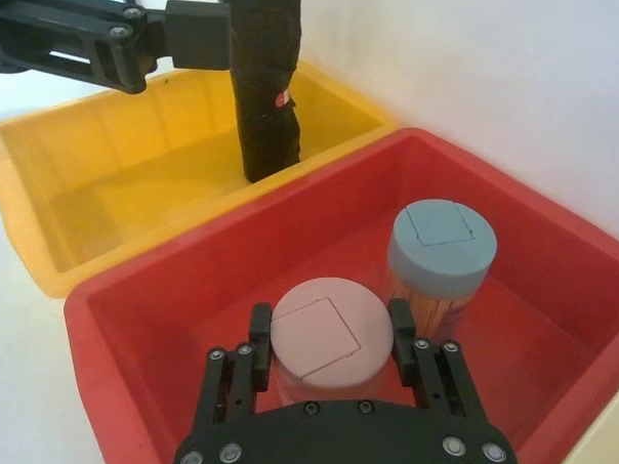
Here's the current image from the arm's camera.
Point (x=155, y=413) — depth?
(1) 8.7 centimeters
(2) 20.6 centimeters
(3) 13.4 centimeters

(2)

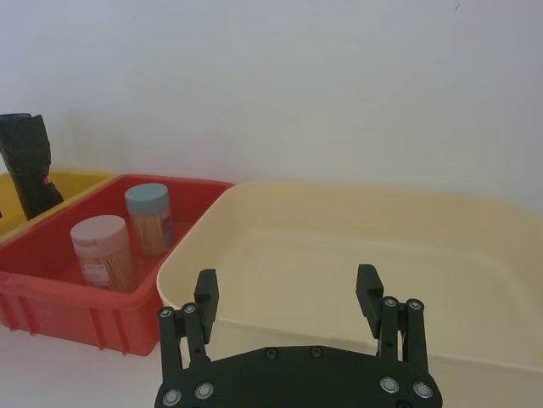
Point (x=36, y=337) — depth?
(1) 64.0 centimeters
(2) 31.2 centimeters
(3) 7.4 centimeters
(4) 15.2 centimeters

(2)

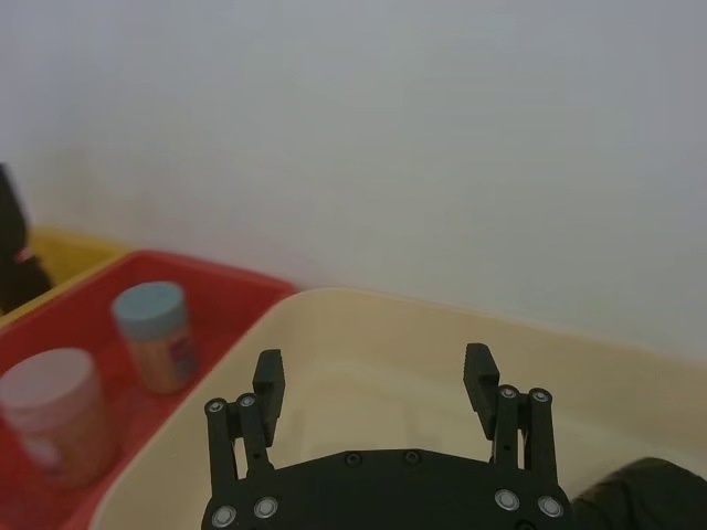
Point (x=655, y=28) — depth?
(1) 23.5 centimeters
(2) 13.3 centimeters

(1)

